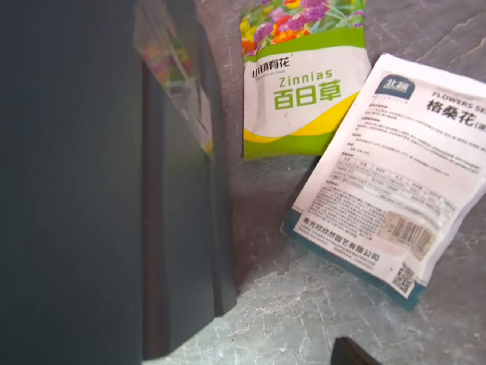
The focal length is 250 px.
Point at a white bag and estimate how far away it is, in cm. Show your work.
Location: (415, 170)
Edge pixels: (345, 268), (464, 76)
Apparent span = √((464 − 345)² + (268 − 76)²) = 226 px
Physical span ≈ 17.0 cm
Distance = focal length × physical span ÷ apparent span = 250 × 17.0 ÷ 226 = 18.8 cm
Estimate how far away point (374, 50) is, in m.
0.222
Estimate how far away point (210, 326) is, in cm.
21.2
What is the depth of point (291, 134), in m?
0.225
